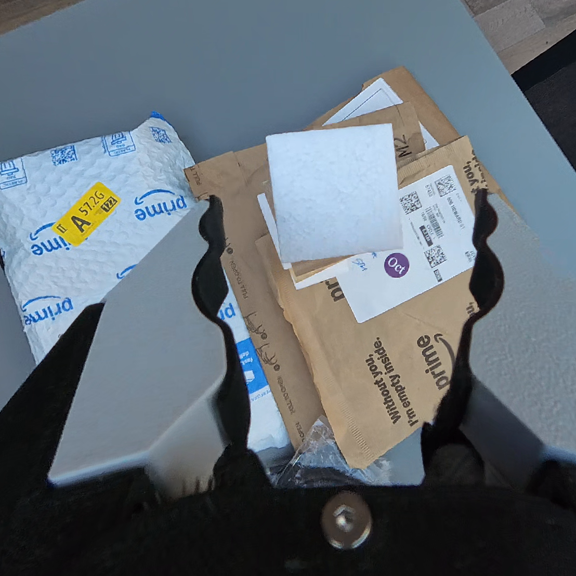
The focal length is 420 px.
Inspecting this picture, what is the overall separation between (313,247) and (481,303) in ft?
0.248

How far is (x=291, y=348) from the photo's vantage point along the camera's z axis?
42.6 centimetres

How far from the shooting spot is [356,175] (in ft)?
0.504

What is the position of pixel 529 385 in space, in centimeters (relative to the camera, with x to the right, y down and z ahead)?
(4.1, 1.6, 6.8)

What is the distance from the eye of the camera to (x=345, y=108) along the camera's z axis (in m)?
0.415

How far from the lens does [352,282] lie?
407 millimetres

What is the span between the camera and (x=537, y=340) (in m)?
0.074

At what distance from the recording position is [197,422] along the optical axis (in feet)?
0.240

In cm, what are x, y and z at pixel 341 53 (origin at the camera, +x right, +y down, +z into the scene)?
(6.6, -28.3, 46.3)

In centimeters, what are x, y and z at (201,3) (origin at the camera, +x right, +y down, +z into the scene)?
(-9.8, -33.4, 46.8)

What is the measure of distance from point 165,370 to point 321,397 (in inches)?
13.82

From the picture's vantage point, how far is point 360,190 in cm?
15.5

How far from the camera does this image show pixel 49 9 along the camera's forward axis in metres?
1.367

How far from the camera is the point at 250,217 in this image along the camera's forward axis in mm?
405
